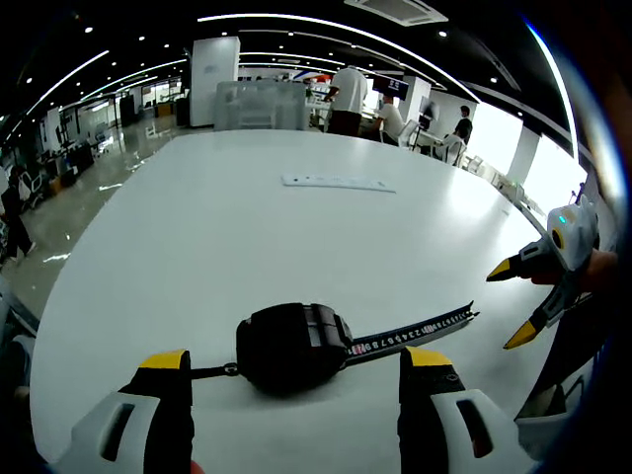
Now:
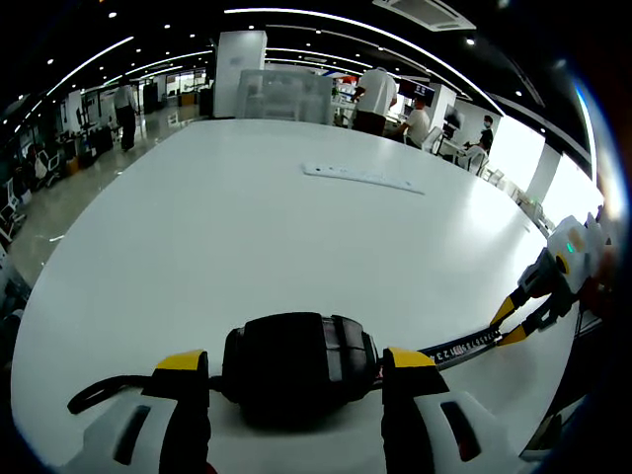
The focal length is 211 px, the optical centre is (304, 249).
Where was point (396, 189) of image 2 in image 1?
[373, 189]
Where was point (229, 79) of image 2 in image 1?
[204, 88]
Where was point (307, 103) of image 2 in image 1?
[282, 107]
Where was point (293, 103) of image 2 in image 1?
[269, 107]
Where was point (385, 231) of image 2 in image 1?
[365, 232]
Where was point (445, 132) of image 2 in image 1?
[421, 124]
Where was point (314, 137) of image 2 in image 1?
[292, 144]
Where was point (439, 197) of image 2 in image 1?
[416, 192]
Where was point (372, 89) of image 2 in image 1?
[346, 88]
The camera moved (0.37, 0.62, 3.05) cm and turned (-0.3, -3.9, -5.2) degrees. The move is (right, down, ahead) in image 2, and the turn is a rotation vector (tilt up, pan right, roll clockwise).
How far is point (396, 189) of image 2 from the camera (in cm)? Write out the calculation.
Same point in image 1: (373, 189)
Lens distortion: too large to triangulate
Depth by eye: about 41.5 cm
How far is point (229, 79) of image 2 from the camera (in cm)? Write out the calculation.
Same point in image 1: (204, 88)
Lens distortion: too large to triangulate
Depth by eye: about 363.8 cm
